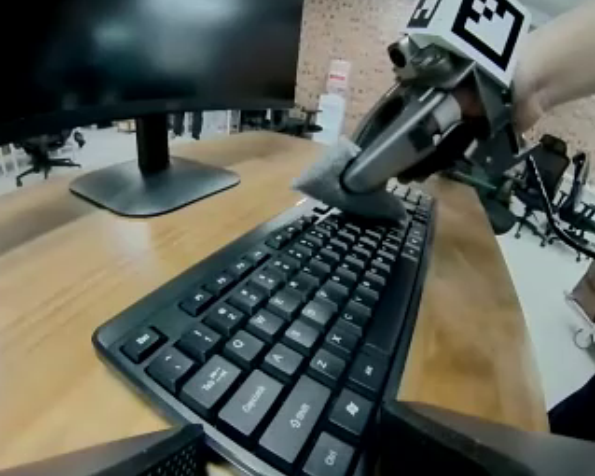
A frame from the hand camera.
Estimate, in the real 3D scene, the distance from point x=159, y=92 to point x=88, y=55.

8.9 centimetres.

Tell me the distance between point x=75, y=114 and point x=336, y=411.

29.8 centimetres.

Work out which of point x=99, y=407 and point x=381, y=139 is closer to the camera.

Point x=99, y=407.

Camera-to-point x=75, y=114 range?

20.2 centimetres.

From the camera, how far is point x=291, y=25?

45.6 centimetres.

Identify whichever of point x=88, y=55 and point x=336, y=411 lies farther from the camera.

Point x=88, y=55.

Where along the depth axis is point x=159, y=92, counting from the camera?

27.6 centimetres.

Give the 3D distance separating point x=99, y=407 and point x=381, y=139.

24.8 centimetres.

